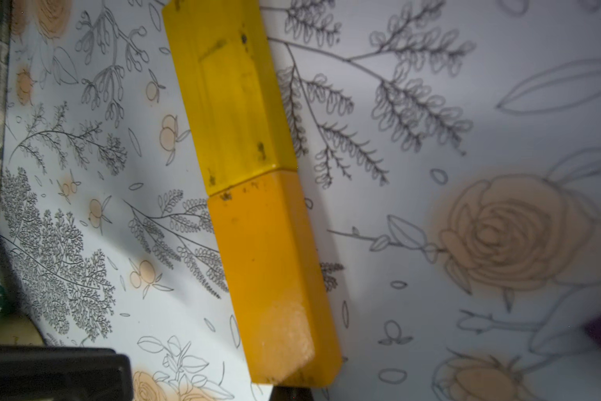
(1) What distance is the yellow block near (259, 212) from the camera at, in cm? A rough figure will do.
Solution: 8 centimeters
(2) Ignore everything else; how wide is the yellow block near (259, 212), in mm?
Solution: 31 millimeters
